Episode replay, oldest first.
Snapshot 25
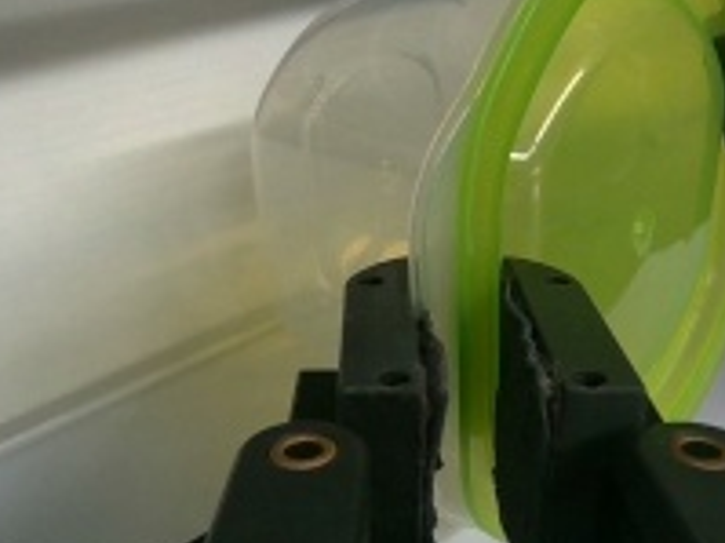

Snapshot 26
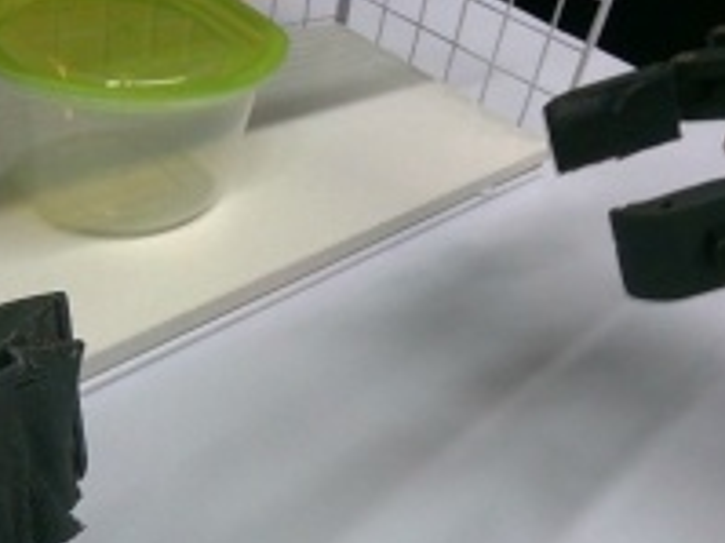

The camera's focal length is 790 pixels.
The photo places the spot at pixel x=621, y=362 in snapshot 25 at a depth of eight centimetres.
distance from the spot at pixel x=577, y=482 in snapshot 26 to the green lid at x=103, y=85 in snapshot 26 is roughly nineteen centimetres
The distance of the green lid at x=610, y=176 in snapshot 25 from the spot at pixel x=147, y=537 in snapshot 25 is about eleven centimetres.
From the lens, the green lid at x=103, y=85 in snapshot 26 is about twenty-three centimetres away.
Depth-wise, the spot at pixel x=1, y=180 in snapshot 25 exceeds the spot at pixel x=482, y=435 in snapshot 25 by six centimetres.
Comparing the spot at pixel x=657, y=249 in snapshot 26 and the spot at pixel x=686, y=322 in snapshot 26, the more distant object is the spot at pixel x=686, y=322 in snapshot 26.
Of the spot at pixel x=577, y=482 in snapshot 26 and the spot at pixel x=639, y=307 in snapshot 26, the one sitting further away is the spot at pixel x=639, y=307 in snapshot 26.
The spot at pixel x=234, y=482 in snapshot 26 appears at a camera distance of twenty-two centimetres.
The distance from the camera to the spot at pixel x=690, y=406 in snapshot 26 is twenty-nine centimetres.
